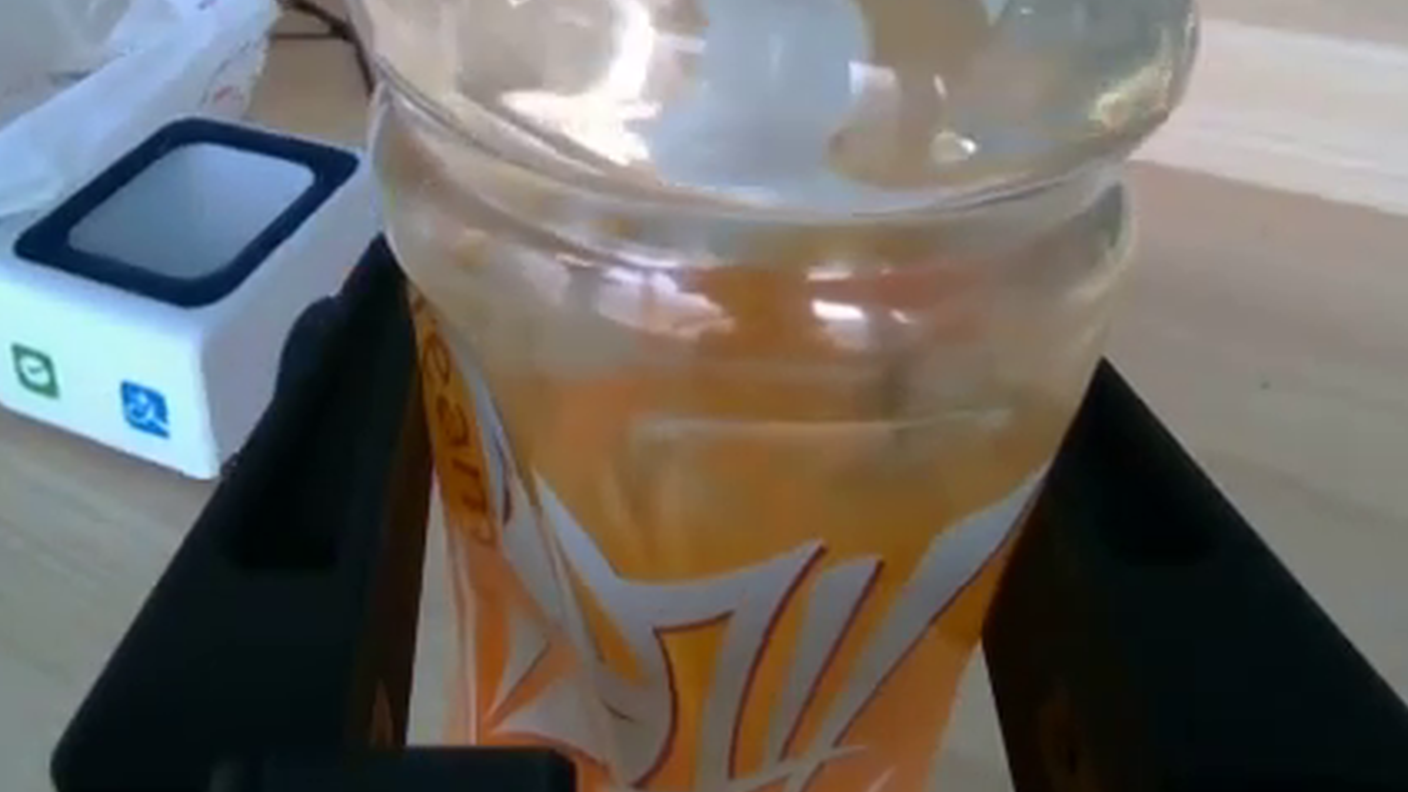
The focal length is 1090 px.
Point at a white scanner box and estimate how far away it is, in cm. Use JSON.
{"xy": [138, 301], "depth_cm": 35.7}
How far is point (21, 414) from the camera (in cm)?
39.1
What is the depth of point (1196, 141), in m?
0.544
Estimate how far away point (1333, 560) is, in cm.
35.0
